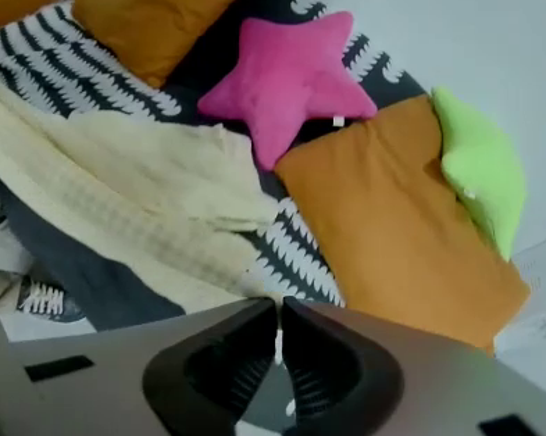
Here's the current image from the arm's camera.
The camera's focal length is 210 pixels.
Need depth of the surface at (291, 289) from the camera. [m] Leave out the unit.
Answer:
0.357
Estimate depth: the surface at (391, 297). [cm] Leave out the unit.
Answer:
32.6
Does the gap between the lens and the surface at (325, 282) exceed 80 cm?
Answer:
no
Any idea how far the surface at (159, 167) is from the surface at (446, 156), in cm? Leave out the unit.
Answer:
51.0
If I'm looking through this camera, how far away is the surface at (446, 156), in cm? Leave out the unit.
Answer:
30.8
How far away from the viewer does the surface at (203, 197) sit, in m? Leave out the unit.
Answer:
0.319
